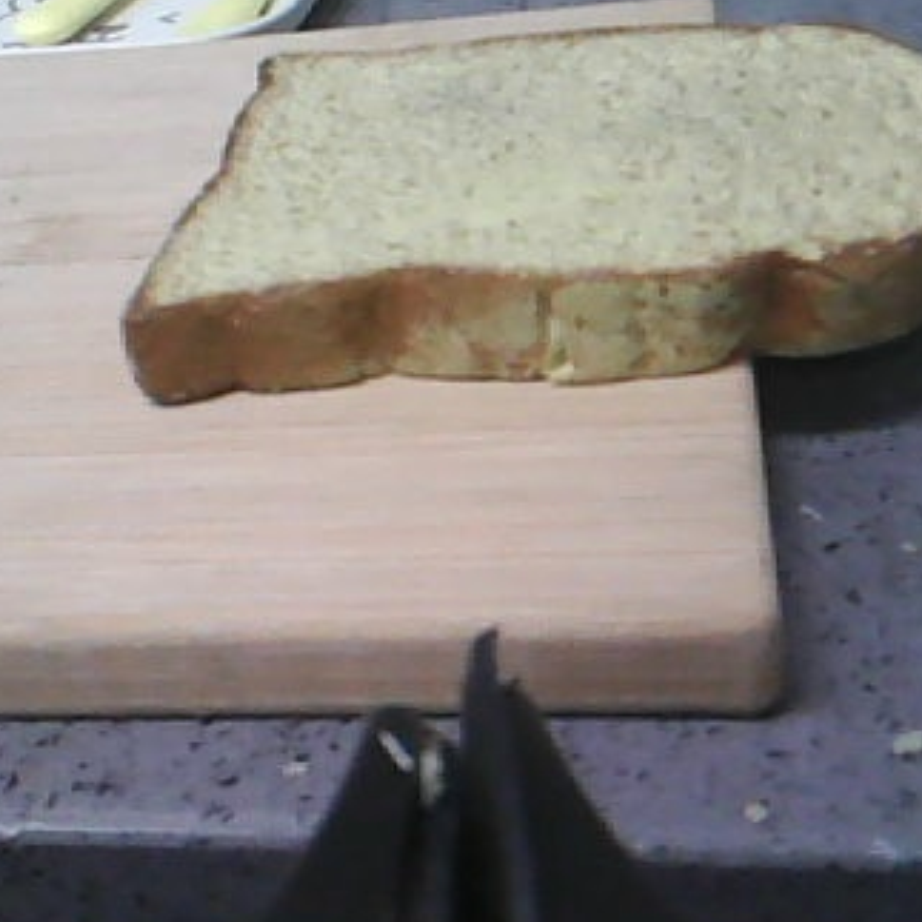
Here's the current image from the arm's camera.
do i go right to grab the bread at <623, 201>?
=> yes
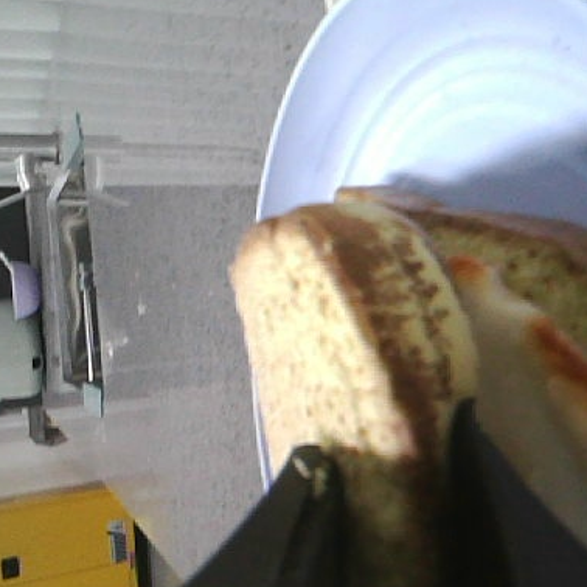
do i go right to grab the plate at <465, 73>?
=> yes
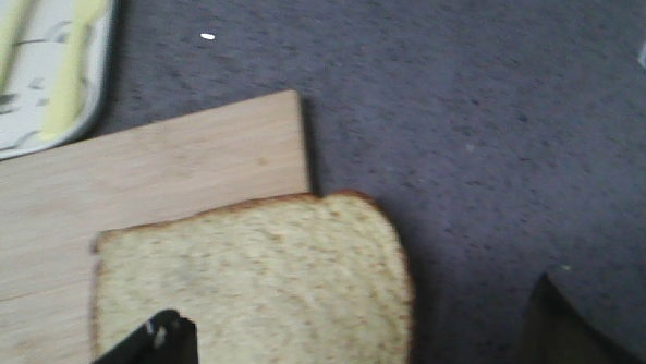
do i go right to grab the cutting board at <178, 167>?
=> no
